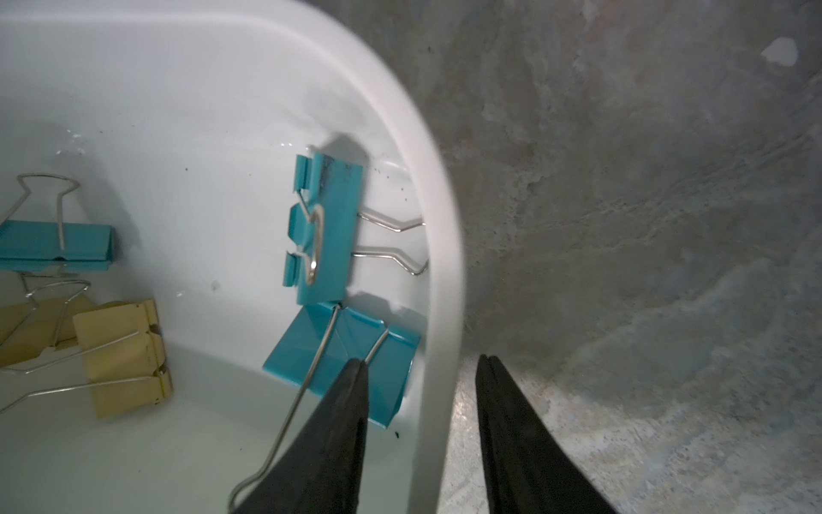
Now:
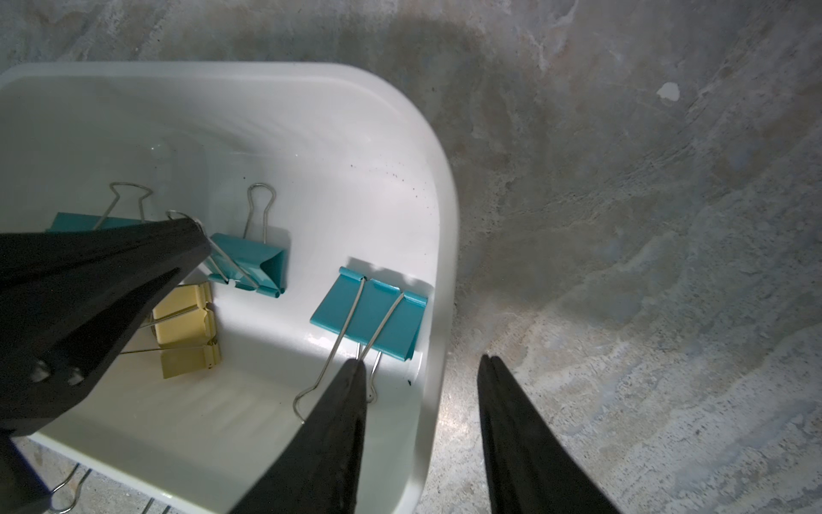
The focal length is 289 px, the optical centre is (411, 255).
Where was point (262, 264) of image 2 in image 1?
moved
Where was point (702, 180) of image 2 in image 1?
[819, 186]
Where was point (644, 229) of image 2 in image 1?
[723, 254]
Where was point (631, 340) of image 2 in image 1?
[692, 402]
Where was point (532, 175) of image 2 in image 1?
[566, 174]
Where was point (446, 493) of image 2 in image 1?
out of view
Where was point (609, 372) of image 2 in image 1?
[658, 441]
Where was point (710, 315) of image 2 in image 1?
[810, 376]
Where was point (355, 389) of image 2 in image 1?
on the gripper
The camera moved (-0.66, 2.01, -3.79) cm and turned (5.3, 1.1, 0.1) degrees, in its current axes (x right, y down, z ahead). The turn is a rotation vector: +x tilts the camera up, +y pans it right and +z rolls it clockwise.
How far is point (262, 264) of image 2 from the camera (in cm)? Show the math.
Same point in image 1: it moved, so can't triangulate
Depth by eye ≈ 16.9 cm
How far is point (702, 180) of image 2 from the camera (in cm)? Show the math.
Same point in image 1: (819, 186)
Lens distortion: small
Corrected for the turn = (819, 186) rotated by (-5.3, -1.1, -0.1) degrees = (796, 214)
Parallax in x = 796 − 702 = 94 px
Pixels from centre = 796 − 411 = 385 px
Depth = (focal length × move right − pixels from centre × move ahead) ÷ parallax = (289 × (-0.66) − 385 × (-3.79)) ÷ 94 = (-190.74 − (-1459.15)) ÷ 94 = 1268.41 ÷ 94 = 13.5 cm
